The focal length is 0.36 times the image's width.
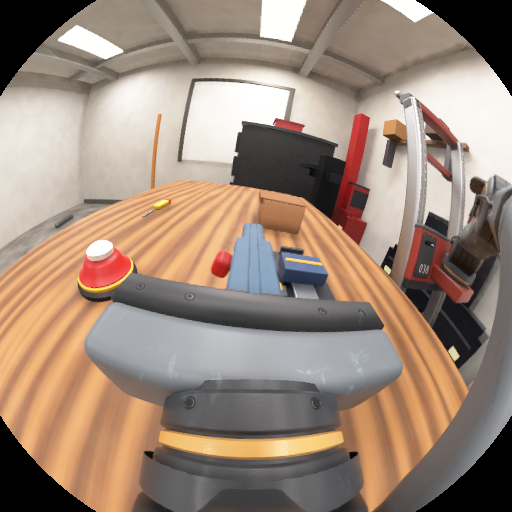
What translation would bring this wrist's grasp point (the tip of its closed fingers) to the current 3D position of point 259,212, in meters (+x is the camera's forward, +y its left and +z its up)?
(0.411, -0.017, 0.125)

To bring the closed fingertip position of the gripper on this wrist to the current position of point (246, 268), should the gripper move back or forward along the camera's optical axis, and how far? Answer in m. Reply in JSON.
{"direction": "back", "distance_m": 0.090}

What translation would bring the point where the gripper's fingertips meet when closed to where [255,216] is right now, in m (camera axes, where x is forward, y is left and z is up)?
(0.453, -0.003, 0.119)

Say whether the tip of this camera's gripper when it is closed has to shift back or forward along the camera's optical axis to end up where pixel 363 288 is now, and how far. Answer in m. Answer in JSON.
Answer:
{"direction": "forward", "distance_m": 0.143}

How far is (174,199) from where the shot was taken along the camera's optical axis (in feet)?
2.351

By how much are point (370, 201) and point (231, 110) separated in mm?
2742

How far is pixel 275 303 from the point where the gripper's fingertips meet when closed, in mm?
139

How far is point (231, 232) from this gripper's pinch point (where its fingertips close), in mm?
289

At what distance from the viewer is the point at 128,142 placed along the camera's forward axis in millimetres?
2566

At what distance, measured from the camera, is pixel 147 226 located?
434 mm

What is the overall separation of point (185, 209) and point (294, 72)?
3.601 metres

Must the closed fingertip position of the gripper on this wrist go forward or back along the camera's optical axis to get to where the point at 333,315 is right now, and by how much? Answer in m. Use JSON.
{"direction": "back", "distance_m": 0.132}

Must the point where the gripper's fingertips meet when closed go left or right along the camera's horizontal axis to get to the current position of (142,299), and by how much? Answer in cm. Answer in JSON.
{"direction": "left", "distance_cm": 4.2}

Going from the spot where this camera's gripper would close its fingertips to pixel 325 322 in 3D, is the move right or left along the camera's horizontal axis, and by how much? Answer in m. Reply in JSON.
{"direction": "right", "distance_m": 0.034}

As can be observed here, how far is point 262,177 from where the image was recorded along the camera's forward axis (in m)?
2.038

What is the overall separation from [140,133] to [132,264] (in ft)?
12.893

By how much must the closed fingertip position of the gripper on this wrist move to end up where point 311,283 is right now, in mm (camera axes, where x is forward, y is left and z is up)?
(82, -96, -71)

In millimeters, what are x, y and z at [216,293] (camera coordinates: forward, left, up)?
(76, 17, -16)

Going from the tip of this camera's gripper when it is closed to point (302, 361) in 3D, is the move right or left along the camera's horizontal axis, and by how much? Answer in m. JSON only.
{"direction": "right", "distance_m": 0.020}

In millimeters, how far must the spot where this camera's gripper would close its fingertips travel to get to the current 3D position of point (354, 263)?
378
